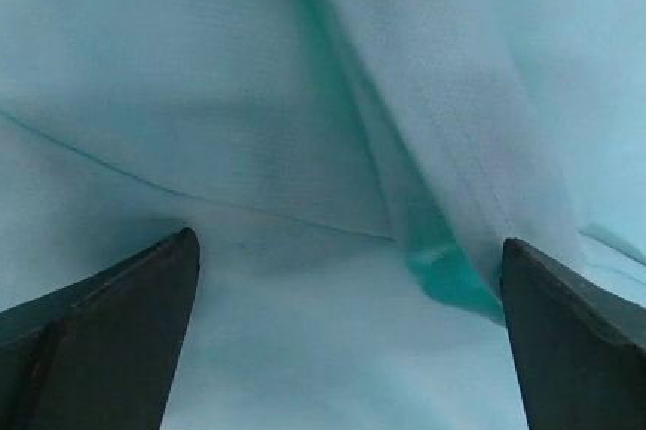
Robot, how far forward along the approach axis is the cloth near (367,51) from your fingertips? In cm, please. Answer in a sentence. The axial distance from the jaws to the cloth is 3.7cm.
Relative to my fingertips, how far to the side is the cloth? In cm, please. Answer in a sentence. Compared with the fingertips, the cloth sits off to the side by 0.5cm right.
